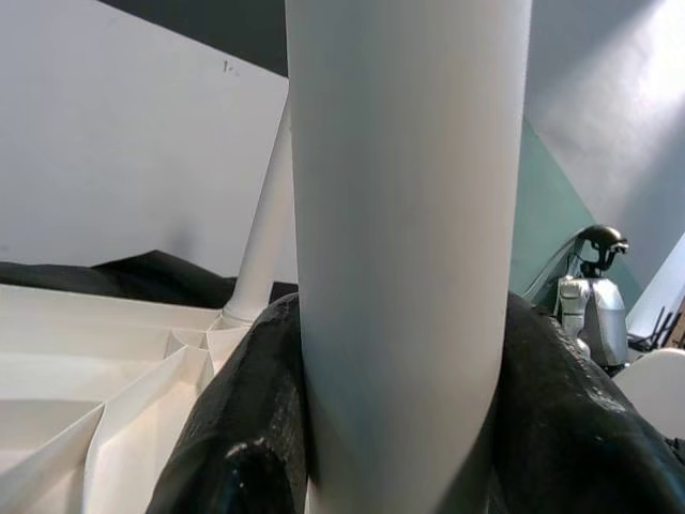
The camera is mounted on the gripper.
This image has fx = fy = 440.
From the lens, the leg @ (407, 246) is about 58 millimetres away.
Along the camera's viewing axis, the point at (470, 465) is 67 millimetres out.
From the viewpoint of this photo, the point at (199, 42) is 516 millimetres away.
